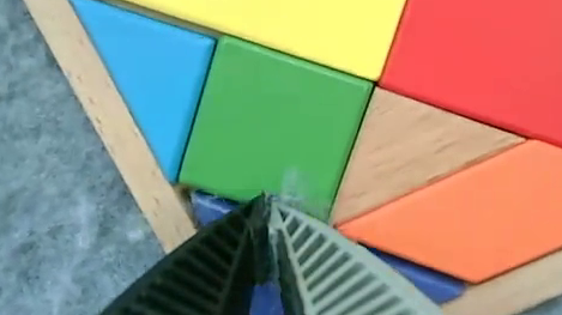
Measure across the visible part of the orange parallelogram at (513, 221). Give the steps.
Actual size ≈ 2.5 cm
Endpoints: (487, 160), (530, 260)
Apparent size = √((530 - 487)² + (260 - 160)²) = 109 px
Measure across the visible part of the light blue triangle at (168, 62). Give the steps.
Actual size ≈ 2.5 cm
Endpoints: (118, 90), (213, 38)
Apparent size = √((213 - 118)² + (90 - 38)²) = 108 px
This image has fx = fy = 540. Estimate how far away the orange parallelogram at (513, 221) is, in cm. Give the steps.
Distance from the camera = focal length × actual size / apparent size = 540 × 2.5 / 109 = 12.4 cm
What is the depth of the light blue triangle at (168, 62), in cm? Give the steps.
Distance from the camera = focal length × actual size / apparent size = 540 × 2.5 / 108 = 12.5 cm
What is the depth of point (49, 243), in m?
0.14
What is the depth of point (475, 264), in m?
0.12
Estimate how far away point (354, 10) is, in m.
0.12
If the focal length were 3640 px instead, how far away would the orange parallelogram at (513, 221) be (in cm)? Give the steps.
Distance from the camera = focal length × actual size / apparent size = 3640 × 2.5 / 109 = 83.5 cm
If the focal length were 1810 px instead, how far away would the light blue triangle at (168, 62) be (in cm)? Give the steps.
Distance from the camera = focal length × actual size / apparent size = 1810 × 2.5 / 108 = 41.9 cm
